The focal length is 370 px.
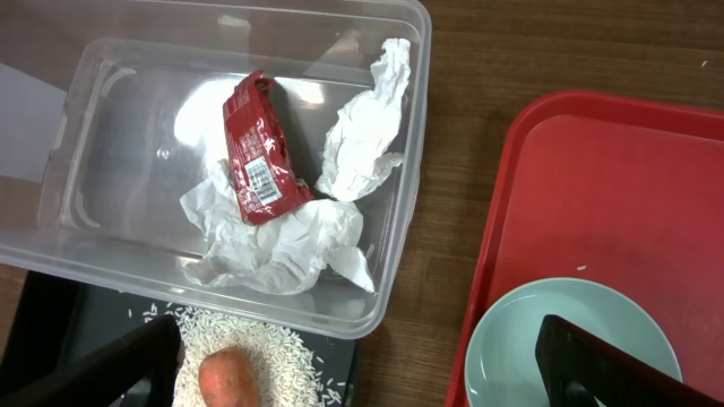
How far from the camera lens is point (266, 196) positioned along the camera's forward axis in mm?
264

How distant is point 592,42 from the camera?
0.28 m

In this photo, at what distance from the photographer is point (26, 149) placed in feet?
0.98

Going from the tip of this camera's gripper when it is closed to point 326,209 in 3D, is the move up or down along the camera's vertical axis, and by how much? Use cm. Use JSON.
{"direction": "up", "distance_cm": 3.0}

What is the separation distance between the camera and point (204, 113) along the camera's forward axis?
317mm

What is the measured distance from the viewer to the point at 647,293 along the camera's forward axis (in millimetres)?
254

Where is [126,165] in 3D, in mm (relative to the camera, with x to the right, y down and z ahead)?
(-209, -35, 323)

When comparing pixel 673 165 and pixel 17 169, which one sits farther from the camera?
pixel 17 169

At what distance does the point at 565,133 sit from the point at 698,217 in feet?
0.35

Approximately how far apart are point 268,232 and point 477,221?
0.519 feet

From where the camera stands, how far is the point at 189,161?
1.027ft

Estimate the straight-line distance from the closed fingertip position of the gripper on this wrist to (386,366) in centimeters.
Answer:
20.3

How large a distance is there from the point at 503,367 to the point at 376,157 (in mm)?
175

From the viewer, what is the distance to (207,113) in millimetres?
316

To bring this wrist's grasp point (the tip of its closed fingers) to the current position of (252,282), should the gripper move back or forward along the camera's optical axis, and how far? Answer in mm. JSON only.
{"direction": "forward", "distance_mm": 147}

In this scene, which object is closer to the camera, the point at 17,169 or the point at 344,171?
the point at 344,171

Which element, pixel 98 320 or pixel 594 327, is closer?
pixel 594 327

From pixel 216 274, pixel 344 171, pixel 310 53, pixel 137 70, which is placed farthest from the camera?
pixel 137 70

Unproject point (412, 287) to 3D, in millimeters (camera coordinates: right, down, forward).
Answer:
(38, 63, 282)

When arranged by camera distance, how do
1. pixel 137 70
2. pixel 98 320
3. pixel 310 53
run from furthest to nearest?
1. pixel 137 70
2. pixel 98 320
3. pixel 310 53

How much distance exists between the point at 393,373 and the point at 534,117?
8.62 inches

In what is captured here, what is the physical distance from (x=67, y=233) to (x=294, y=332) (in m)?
0.22

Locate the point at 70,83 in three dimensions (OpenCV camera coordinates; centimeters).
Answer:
(-26.0, -10.9, 32.4)

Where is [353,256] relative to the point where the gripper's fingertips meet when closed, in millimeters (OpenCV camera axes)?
(-5, 2, 164)

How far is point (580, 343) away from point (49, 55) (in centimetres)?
40.9

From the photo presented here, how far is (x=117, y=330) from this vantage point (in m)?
0.31

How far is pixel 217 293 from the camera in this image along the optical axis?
0.22 metres
